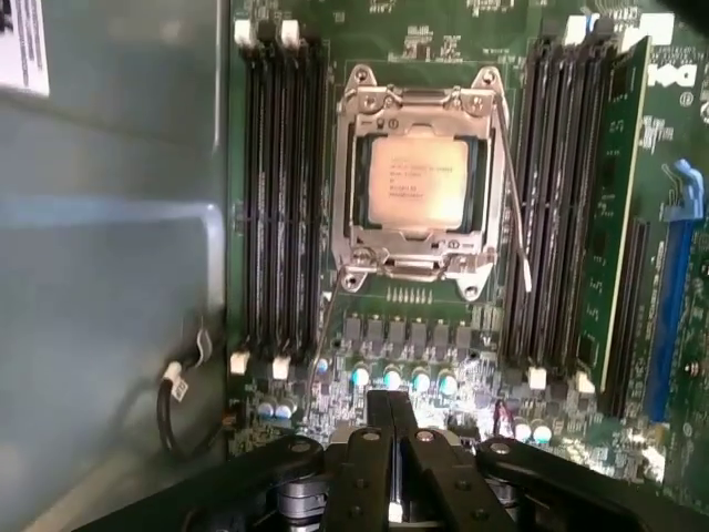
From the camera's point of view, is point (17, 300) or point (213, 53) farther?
point (213, 53)

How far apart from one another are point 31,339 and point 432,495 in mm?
105

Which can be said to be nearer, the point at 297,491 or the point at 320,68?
the point at 297,491

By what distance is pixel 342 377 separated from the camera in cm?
21.6

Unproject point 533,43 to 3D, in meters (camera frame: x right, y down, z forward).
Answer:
(0.076, -0.097, 0.185)

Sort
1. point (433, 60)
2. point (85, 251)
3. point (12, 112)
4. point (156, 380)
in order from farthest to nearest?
1. point (433, 60)
2. point (156, 380)
3. point (85, 251)
4. point (12, 112)

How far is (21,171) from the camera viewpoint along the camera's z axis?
10.2 centimetres

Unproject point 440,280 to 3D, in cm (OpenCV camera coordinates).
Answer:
(4.0, 0.5, 20.4)

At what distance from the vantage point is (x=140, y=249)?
155 mm

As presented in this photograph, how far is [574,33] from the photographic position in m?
0.167

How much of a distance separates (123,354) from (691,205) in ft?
0.737

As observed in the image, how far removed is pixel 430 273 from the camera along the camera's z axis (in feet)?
0.656

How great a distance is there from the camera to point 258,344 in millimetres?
211

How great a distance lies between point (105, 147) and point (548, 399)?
206mm

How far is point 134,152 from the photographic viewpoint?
0.143 metres

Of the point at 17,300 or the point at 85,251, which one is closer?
the point at 17,300

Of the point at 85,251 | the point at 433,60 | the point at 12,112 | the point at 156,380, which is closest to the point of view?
the point at 12,112

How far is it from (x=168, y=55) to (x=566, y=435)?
236 mm

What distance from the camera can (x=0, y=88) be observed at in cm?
9.5

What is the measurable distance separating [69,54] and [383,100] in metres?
0.118

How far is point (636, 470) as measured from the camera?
207 mm

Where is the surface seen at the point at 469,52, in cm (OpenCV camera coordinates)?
(4.9, -9.5, 18.9)

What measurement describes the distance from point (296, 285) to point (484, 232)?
0.299ft
